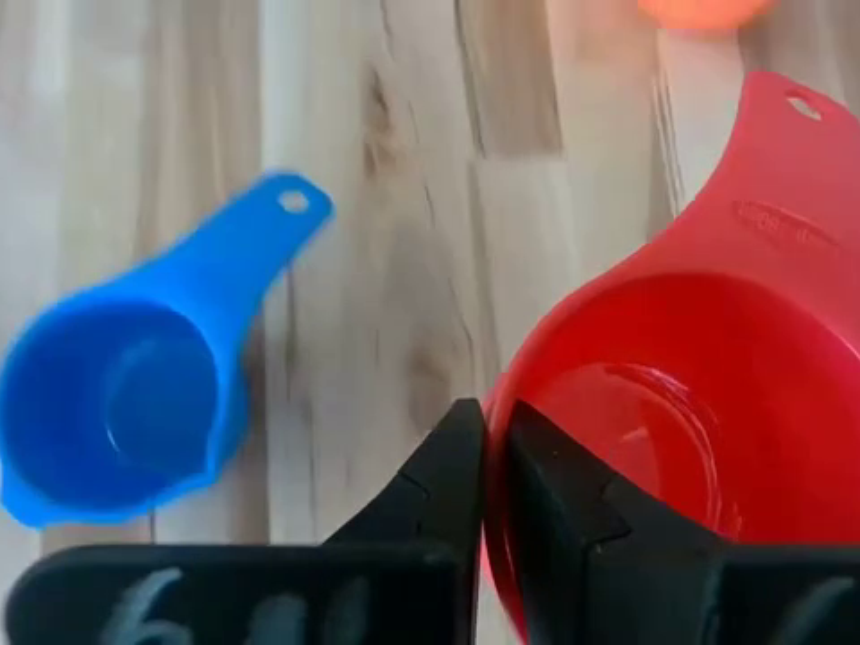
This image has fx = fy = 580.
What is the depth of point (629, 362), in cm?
12.9
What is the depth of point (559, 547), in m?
0.07
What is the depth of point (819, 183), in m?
0.11
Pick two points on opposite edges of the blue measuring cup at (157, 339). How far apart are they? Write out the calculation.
Physical size ≈ 7.2 cm
Endpoints: (119, 276), (229, 456)
Size in pixels = √((229 − 119)² + (456 − 276)²) = 211 px
